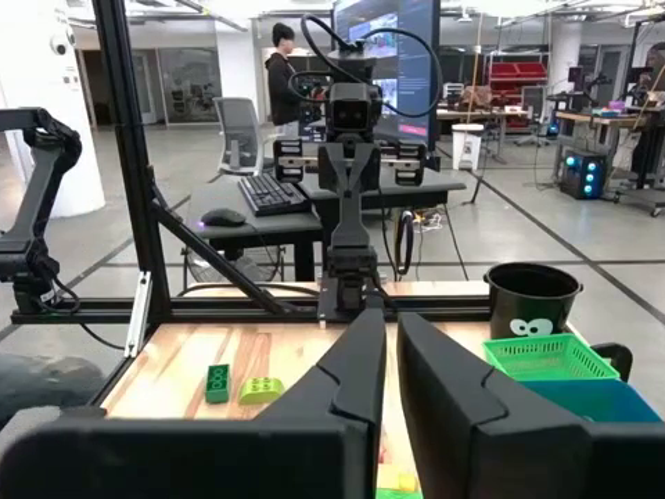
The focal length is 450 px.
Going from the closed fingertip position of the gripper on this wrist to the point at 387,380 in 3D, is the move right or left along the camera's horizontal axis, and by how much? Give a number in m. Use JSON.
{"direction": "right", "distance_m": 0.069}

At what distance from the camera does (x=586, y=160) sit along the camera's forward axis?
4.60 metres

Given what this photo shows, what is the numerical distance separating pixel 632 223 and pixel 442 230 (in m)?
1.76

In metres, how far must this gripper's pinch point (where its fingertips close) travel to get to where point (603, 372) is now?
0.64

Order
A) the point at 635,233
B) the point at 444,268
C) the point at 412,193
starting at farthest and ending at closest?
the point at 635,233
the point at 444,268
the point at 412,193

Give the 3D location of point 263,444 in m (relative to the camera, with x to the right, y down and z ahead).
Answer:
(-0.005, 0.015, 0.035)

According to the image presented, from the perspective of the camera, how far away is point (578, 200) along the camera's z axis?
4683mm

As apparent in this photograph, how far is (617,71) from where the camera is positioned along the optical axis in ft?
16.95

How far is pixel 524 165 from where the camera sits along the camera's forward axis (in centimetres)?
610.1

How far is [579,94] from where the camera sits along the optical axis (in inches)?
191.51

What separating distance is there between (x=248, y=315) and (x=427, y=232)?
10.131ft

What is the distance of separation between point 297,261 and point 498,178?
15.782 ft

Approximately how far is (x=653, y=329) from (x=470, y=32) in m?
4.16

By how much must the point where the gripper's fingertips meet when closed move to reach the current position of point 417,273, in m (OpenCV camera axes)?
(0.559, 0.144, 2.910)

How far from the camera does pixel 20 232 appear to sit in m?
0.82

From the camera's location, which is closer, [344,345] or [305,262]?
[344,345]

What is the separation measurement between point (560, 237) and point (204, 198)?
3187 millimetres

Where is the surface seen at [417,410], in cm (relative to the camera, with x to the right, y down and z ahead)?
(1.6, 3.1, 8.5)

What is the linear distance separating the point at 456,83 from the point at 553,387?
5327 mm

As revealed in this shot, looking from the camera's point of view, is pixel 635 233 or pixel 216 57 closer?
pixel 635 233

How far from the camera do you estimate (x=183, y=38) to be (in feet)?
17.05

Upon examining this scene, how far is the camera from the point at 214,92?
17.660ft

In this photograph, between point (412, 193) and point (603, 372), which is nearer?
point (603, 372)

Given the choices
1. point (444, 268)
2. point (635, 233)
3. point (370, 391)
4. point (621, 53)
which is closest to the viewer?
point (370, 391)

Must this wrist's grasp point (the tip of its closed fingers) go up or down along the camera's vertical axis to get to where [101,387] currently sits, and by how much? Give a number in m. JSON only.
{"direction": "down", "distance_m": 0.187}

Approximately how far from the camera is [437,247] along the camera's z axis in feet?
11.36

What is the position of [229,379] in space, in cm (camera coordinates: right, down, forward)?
(-15.1, 19.0, 66.5)
